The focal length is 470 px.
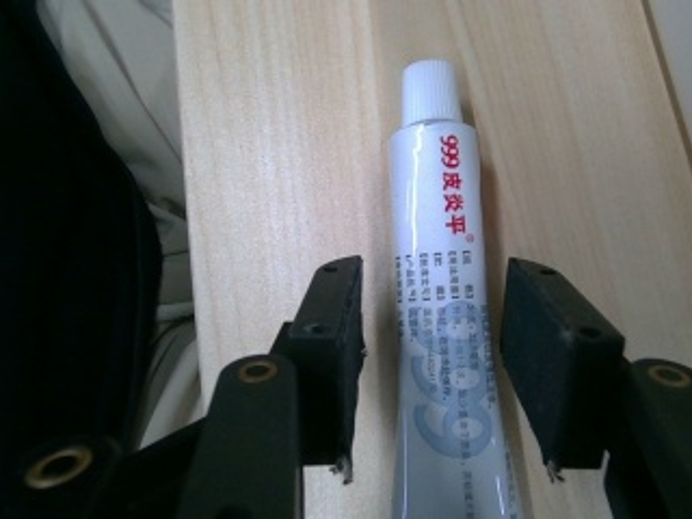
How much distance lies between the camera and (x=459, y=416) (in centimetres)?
9.6

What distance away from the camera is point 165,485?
63 mm

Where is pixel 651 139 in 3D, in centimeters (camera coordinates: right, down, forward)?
(7.9, -3.1, 11.4)

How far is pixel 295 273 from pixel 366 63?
6.3 cm

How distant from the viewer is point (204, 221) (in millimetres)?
133

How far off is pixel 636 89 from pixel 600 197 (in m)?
0.032

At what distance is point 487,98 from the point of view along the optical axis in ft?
0.408

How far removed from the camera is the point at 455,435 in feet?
0.314

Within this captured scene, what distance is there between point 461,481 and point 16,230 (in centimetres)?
16.9

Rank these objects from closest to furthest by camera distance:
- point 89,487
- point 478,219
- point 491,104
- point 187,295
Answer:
point 89,487 → point 478,219 → point 491,104 → point 187,295

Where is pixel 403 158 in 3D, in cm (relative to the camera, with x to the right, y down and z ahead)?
(1.3, -2.3, 10.7)

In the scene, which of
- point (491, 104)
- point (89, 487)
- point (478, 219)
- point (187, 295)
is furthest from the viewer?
point (187, 295)

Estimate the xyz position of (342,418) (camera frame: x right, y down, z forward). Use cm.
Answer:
(0.0, 2.5, 7.3)

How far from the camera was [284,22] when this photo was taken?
14.0cm

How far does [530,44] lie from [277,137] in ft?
0.245

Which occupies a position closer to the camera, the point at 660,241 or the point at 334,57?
the point at 660,241

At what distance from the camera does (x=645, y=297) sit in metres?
0.108

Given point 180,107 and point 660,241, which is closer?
point 660,241

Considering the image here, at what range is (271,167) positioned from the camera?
132 mm

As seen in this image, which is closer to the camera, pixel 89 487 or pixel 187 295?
pixel 89 487

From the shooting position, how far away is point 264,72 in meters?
0.138

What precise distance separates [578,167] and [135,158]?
20.7 cm

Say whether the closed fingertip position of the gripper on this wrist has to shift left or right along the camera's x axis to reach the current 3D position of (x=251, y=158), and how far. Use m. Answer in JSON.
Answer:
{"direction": "left", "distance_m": 0.045}

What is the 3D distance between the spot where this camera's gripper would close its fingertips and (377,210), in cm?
2.5

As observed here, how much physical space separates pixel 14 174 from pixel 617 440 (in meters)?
0.200

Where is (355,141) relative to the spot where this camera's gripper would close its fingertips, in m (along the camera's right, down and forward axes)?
(-0.016, -0.039, 0.018)

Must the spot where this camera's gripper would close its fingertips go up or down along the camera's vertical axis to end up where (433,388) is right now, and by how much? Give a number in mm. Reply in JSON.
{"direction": "down", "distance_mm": 21}
